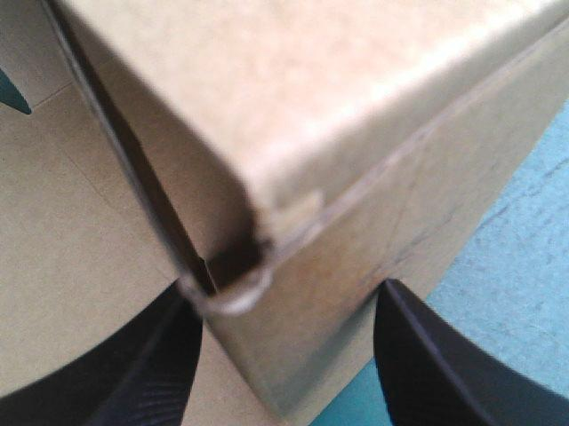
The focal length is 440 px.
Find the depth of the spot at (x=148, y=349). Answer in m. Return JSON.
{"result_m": 0.081}
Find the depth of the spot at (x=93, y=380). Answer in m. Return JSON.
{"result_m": 0.071}
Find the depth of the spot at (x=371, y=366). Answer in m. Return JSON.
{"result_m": 0.216}
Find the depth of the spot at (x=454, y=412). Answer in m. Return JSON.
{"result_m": 0.070}
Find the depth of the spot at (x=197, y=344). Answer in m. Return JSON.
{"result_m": 0.115}
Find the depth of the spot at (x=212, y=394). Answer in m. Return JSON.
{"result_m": 0.219}
